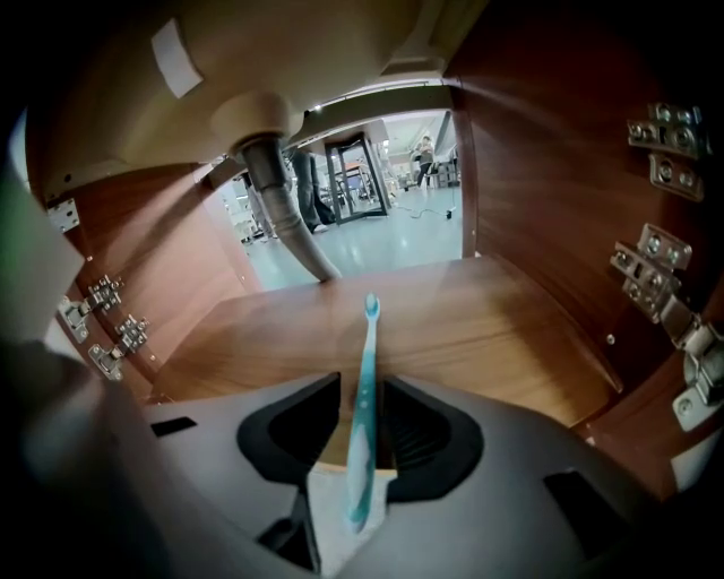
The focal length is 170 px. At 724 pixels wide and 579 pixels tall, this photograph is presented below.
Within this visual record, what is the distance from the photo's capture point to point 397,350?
13.7 cm

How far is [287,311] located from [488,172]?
14.18 inches

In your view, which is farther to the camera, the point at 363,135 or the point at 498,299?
the point at 363,135

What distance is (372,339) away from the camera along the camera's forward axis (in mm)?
146

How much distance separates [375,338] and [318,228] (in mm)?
1692

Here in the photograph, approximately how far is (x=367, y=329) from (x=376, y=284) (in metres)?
0.08

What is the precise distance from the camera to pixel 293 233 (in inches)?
7.23

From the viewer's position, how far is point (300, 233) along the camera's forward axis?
189 millimetres

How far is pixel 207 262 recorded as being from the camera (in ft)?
0.99

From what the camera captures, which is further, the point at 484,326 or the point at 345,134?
the point at 345,134

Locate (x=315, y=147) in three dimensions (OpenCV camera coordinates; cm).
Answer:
(-40.9, -117.7, 114.3)

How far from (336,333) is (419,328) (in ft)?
0.27

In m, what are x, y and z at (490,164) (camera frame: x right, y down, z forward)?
(0.183, -0.182, 0.181)

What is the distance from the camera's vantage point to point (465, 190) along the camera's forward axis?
272mm

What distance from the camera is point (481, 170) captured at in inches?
8.14

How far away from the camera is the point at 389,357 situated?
0.13 metres

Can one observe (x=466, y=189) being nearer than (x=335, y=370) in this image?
No
